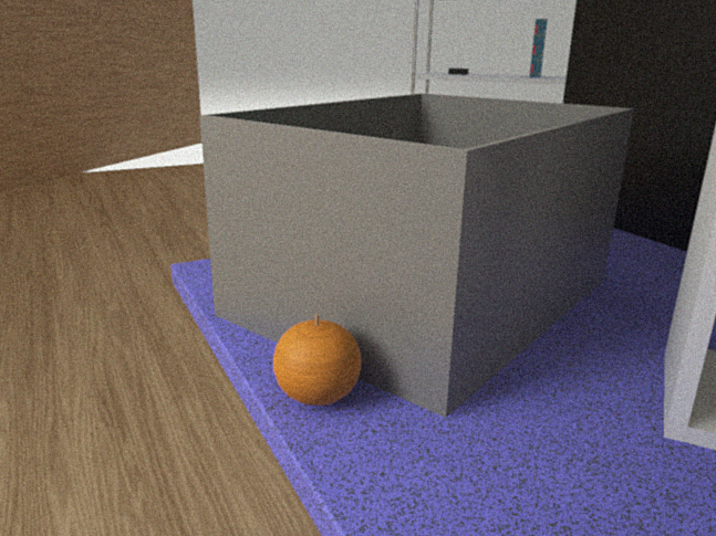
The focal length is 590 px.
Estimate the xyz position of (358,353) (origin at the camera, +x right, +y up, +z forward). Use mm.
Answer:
(0, -71, 495)

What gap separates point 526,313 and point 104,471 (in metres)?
1.24

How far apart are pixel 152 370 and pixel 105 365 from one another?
16.2 centimetres

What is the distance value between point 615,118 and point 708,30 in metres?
0.30

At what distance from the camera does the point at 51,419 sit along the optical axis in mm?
1629

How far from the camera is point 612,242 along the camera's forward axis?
3.063 feet

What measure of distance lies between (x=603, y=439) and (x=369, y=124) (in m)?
0.49

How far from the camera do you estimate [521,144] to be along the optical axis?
481 millimetres

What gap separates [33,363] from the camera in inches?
75.11

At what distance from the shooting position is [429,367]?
19.18 inches

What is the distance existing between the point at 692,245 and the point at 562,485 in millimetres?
256

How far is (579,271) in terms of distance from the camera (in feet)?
2.25

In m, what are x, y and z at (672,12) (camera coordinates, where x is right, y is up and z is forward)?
(0.454, 0.370, 0.859)

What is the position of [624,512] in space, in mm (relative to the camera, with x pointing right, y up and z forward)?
(177, -162, 396)

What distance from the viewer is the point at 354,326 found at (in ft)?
1.74

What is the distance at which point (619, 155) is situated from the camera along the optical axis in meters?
0.70

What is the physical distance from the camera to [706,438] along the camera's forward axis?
458mm
